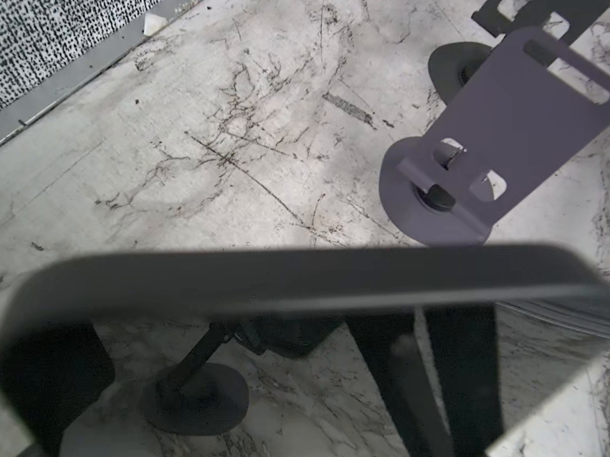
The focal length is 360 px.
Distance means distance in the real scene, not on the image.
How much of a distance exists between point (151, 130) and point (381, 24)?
21.7 centimetres

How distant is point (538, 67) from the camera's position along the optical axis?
0.19 m

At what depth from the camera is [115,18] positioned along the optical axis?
277mm

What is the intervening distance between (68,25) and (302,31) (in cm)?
18.0

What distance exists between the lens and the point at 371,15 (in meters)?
0.33

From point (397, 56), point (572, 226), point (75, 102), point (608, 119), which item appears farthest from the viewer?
point (397, 56)

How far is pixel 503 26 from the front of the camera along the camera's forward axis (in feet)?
0.90

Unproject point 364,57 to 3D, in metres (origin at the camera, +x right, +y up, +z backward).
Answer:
(0.045, 0.129, -0.311)

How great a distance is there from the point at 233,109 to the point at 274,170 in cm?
5.4

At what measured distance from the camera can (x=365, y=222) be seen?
25.0 centimetres

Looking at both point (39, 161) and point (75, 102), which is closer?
point (39, 161)

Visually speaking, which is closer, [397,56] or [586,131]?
[586,131]

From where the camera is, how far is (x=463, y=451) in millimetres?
73

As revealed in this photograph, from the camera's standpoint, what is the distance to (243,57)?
11.00 inches

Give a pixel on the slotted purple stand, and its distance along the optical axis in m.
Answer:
(513, 131), 0.202 m

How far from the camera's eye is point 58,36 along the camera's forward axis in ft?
0.80

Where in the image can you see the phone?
(303, 275)

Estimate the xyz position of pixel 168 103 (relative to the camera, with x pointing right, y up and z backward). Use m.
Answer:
(-0.097, 0.082, -0.247)

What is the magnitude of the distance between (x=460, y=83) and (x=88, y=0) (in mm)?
295
